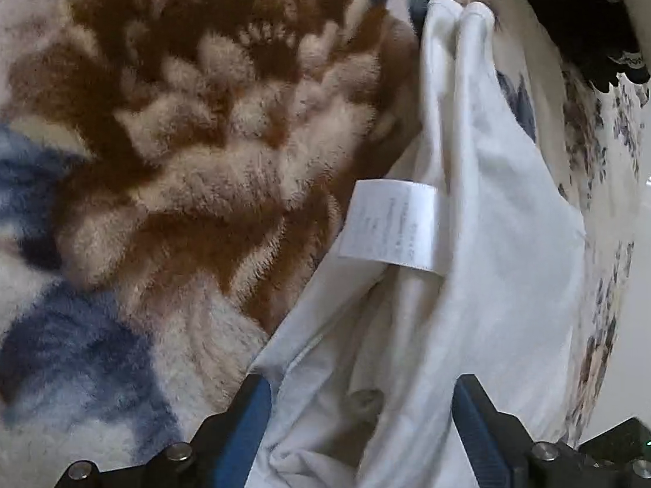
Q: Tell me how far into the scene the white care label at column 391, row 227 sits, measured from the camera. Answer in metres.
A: 0.109
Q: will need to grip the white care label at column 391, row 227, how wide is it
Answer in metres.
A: 0.030
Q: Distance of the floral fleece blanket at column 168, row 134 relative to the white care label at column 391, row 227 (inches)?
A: 2.8
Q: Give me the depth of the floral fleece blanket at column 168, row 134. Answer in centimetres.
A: 7.9
